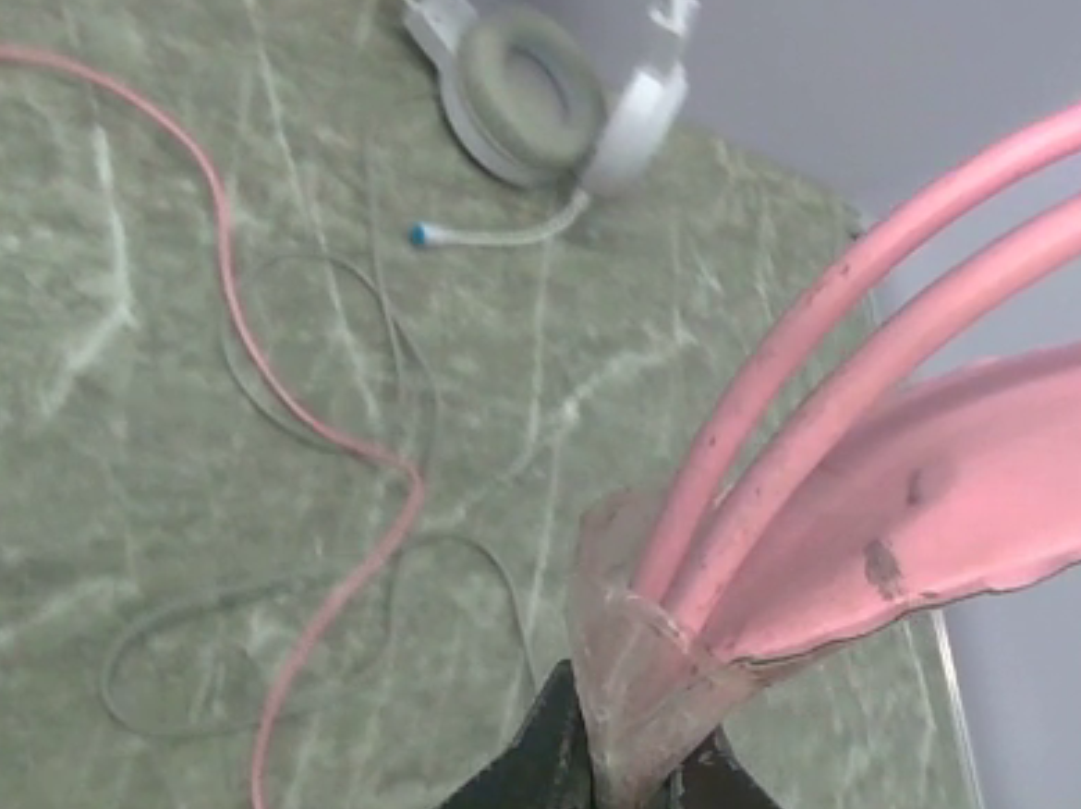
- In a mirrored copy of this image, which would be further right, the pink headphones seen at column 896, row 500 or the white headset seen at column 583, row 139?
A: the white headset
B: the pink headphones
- A
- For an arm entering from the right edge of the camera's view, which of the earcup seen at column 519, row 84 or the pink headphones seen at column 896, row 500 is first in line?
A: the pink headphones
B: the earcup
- A
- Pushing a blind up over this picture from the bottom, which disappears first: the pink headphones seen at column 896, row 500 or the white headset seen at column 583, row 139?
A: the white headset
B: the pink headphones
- B
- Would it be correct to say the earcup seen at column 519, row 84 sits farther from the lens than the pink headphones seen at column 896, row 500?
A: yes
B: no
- A
